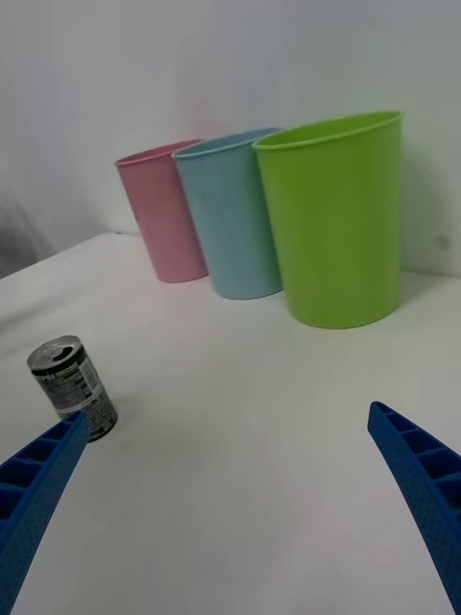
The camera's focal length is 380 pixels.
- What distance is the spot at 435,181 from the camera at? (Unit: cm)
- That's 47.0 centimeters.
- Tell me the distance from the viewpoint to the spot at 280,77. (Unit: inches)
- I'd estimate 21.0 inches.
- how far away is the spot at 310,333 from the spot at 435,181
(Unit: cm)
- I'd say 24.9 centimeters.
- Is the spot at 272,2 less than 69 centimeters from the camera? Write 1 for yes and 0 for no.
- 1
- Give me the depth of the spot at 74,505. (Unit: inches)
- 12.9 inches, roughly.
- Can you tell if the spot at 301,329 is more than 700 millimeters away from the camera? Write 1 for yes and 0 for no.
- 0
